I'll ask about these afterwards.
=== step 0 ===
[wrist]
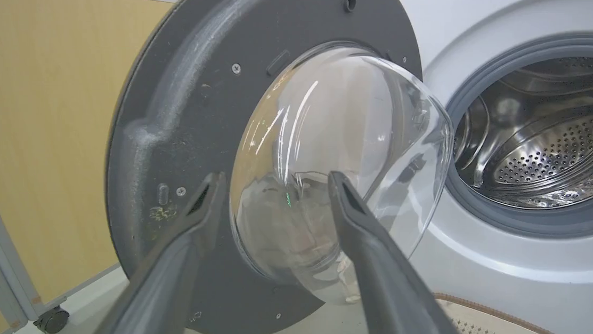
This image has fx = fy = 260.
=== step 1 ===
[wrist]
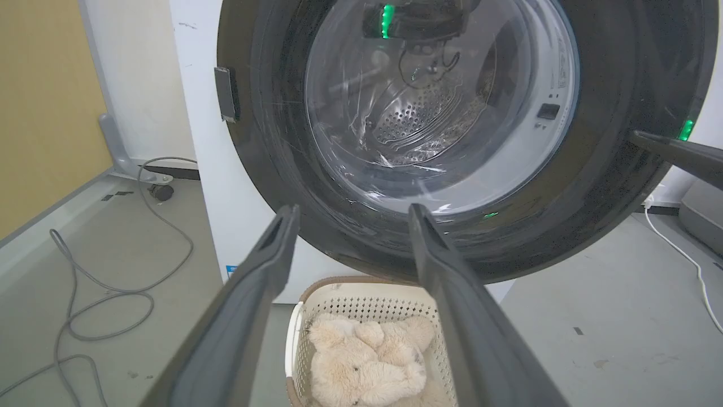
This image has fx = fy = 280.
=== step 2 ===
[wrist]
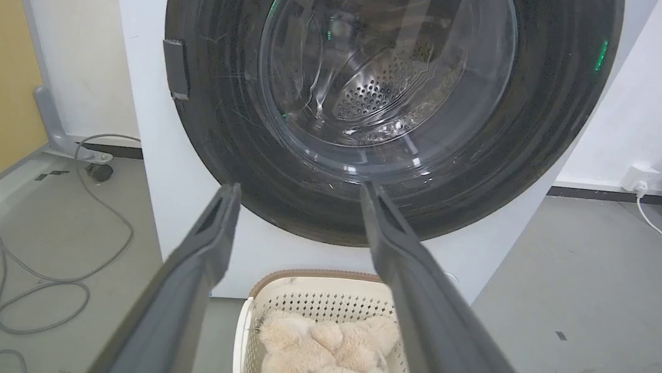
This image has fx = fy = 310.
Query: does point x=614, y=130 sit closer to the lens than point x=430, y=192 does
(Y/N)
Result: N
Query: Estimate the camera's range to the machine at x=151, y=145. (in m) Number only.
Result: 0.394
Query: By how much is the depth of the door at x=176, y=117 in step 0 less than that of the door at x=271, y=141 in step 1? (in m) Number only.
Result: 0.179
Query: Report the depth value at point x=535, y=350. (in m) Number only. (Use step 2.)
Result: 0.654
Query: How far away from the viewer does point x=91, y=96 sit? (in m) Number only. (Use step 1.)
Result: 0.771
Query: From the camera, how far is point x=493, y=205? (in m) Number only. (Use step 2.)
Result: 0.451
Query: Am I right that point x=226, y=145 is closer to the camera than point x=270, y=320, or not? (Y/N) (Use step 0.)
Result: Y
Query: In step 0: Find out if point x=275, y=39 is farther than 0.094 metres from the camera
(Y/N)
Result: Y
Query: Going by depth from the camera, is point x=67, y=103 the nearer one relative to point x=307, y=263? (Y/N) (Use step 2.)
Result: N
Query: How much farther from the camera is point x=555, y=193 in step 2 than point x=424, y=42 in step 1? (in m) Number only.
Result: 0.811
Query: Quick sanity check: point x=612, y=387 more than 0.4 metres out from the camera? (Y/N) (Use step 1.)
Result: Y
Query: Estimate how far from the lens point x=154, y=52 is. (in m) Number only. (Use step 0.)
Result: 0.177
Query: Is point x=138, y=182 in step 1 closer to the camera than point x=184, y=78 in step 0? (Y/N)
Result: N
